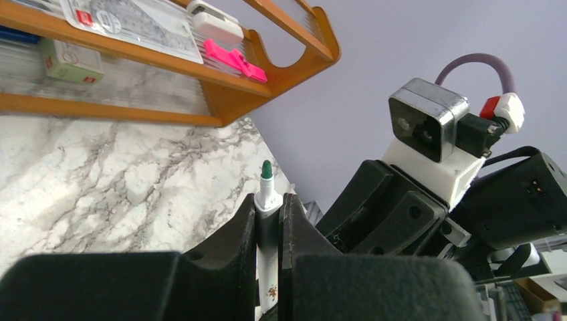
Compute the norm of the vector from pixel [409, 156] to the white pen seen at [268, 195]. I need it in cm. No need to be exact. Tell me briefly.
Looks like 12 centimetres.
How far would I have to move to get from pixel [126, 64] to pixel [378, 13] in a straight line? I need it in cm. No need to be exact. Tell me briefly.
52 centimetres or so.
Which is farther out, pixel [378, 13] or the white pen seen at [268, 195]? Tell me briefly.
Pixel [378, 13] is the farther one.
Between pixel [13, 108] and pixel [171, 65], what's the distance? I need it in cm. No need to be exact. Tell me briefly.
I get 18 centimetres.
